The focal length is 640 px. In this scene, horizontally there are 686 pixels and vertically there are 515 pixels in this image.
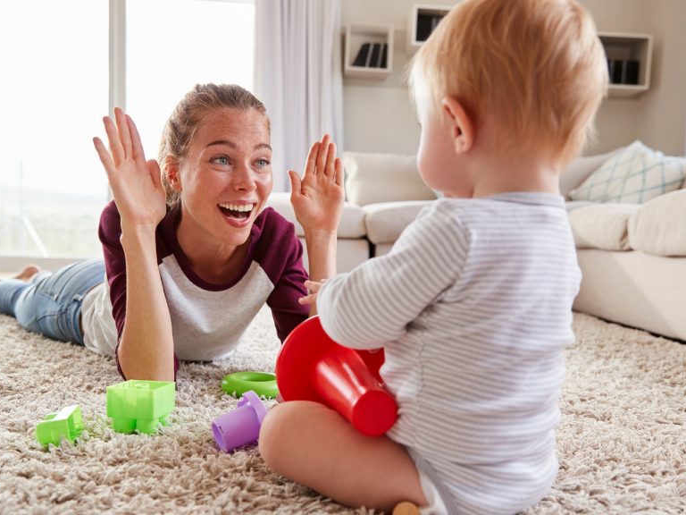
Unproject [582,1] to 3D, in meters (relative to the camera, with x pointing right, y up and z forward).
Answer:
(1.76, 1.87, 4.72)

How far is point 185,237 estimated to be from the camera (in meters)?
1.40

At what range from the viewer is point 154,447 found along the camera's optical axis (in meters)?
0.97

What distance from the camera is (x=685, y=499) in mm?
882

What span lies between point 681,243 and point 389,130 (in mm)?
2867

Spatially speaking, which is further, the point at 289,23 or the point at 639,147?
the point at 289,23

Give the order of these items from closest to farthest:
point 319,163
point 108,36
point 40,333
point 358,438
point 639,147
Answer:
point 358,438, point 319,163, point 40,333, point 639,147, point 108,36

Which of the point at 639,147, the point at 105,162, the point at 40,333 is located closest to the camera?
the point at 105,162

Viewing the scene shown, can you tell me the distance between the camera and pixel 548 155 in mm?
735

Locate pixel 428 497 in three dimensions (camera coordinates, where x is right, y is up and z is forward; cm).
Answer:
(10, -28, 75)

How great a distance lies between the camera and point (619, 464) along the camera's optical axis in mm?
996

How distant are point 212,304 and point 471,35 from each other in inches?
35.5

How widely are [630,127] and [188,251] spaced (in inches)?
170

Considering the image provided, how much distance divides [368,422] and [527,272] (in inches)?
9.9

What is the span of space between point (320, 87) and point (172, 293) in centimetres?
336

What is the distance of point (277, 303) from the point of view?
4.77 ft

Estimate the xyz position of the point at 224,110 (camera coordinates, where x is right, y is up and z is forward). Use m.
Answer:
(-0.24, 0.30, 1.29)

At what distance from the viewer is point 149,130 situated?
14.9 ft

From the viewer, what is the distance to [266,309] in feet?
8.82

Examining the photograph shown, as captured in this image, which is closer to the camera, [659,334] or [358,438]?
[358,438]

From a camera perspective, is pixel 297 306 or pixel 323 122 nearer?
pixel 297 306

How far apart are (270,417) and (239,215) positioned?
0.54 m

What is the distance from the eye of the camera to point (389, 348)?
0.80 meters
